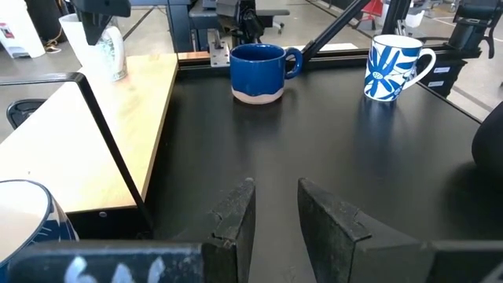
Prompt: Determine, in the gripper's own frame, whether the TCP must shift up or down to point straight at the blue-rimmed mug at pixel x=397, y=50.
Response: up

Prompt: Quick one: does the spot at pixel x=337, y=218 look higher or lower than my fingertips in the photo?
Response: lower

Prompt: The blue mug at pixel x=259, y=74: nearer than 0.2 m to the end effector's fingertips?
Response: no

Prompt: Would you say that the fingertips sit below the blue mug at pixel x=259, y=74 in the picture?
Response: yes

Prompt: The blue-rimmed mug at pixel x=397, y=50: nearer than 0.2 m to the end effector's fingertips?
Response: no

